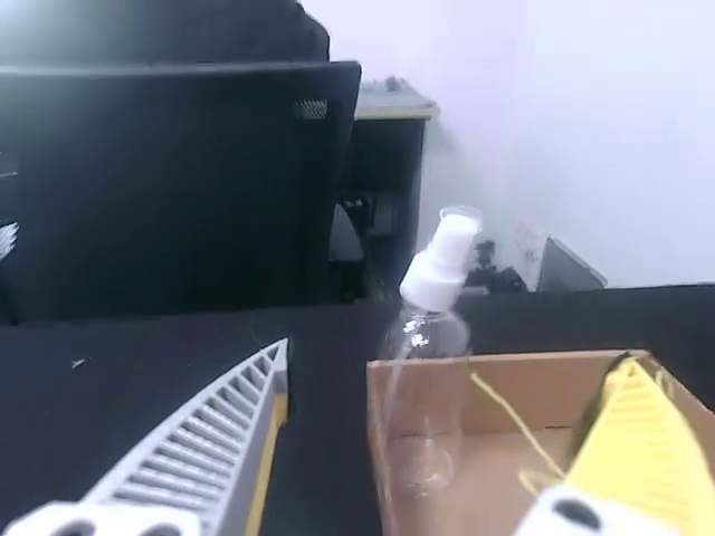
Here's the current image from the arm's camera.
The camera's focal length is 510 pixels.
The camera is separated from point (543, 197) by 144.5 centimetres.
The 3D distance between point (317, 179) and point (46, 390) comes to 34.1 centimetres.
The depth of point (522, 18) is 149.2 centimetres.
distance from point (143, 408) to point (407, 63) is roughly 150.1 centimetres
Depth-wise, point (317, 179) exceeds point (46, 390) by 22.2 centimetres.
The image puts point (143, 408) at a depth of 34.4 centimetres.
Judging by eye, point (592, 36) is 115.3 centimetres from the camera.
